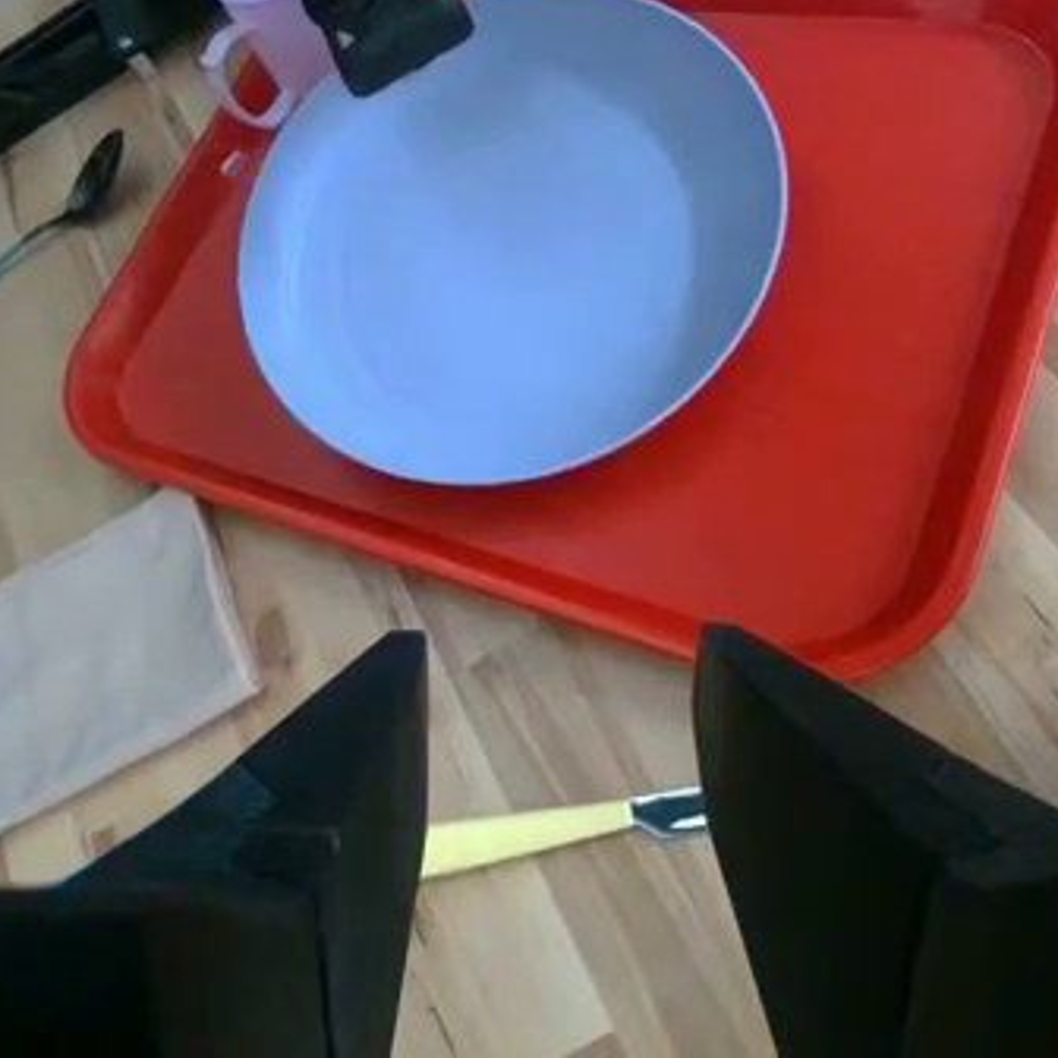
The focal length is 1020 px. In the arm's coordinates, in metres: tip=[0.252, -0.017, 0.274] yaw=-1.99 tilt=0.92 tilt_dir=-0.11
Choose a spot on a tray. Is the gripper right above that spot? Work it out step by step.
Tray: pixel (788, 517)
Where the gripper would land: (812, 925)
Gap right in the picture ~ 0.014 m (measured in the arm's xy plane; from this camera angle, the point appears left of the landing spot)
Gap up in the picture ~ 0.148 m
Picture right, in the arm's axes = (cos(yaw), sin(yaw)) = (cos(-1.99), sin(-1.99)) = (-0.407, -0.913)
Picture up, in the arm's axes = (-sin(yaw), cos(yaw)) = (0.913, -0.407)
Move = gap right * picture right + gap up * picture up = 0.014 * (-0.407, -0.913) + 0.148 * (0.913, -0.407) = (0.129, -0.073) m
New position = tip + move = (0.252, -0.017) + (0.129, -0.073) = (0.381, -0.090) m
Length of the move = sqrt(0.129**2 + (-0.073)**2) = 0.148 m
Lined up (within 0.02 m)? 0.148 >= 0.02, so no
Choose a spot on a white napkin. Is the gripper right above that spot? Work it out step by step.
White napkin: pixel (86, 662)
Where the gripper would land: (812, 925)
Gap right in the picture ~ -0.310 m
Gap up in the picture ~ 0.125 m
Picture right, in the arm's axes = (cos(yaw), sin(yaw)) = (cos(-1.99), sin(-1.99)) = (-0.407, -0.913)
Picture up, in the arm's axes = (-sin(yaw), cos(yaw)) = (0.913, -0.407)
Move = gap right * picture right + gap up * picture up = -0.310 * (-0.407, -0.913) + 0.125 * (0.913, -0.407) = (0.240, 0.232) m
New position = tip + move = (0.252, -0.017) + (0.240, 0.232) = (0.492, 0.215) m
Length of the move = sqrt(0.240**2 + 0.232**2) = 0.334 m
Lined up (within 0.02 m)? 0.334 >= 0.02, so no
